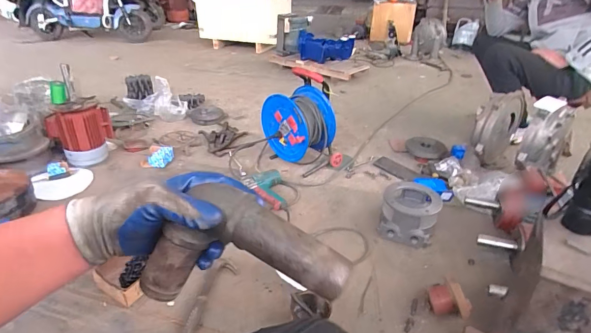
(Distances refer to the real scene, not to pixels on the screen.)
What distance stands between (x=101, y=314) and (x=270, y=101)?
3.246ft

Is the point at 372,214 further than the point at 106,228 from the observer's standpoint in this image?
Yes

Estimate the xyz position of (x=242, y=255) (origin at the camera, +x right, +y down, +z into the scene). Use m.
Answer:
(-0.171, 0.286, 1.160)

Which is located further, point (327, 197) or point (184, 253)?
point (327, 197)

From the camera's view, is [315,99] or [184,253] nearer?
[184,253]

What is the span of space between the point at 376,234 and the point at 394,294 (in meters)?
0.239

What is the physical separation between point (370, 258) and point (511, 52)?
4.207 ft

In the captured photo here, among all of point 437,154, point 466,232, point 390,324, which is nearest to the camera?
point 390,324

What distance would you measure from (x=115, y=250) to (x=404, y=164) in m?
1.527

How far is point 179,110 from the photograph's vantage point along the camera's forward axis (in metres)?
2.051

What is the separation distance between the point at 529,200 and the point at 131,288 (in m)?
1.227

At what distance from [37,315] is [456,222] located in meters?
1.325

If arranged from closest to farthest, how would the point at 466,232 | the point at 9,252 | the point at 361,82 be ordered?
the point at 9,252
the point at 466,232
the point at 361,82

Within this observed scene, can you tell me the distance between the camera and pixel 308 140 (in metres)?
1.553

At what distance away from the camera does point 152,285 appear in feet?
1.219

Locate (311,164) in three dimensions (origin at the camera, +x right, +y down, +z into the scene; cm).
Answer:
(7.1, -0.8, 165.4)

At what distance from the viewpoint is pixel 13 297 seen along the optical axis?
0.346 meters

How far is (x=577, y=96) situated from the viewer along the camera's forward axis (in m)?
1.771

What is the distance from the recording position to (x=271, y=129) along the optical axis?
1.617 metres

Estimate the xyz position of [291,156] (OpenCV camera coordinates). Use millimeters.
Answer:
(-19, -44, 1581)

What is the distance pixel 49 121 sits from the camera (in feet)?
4.914

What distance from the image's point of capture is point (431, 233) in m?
1.261

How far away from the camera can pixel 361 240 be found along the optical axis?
47.79 inches
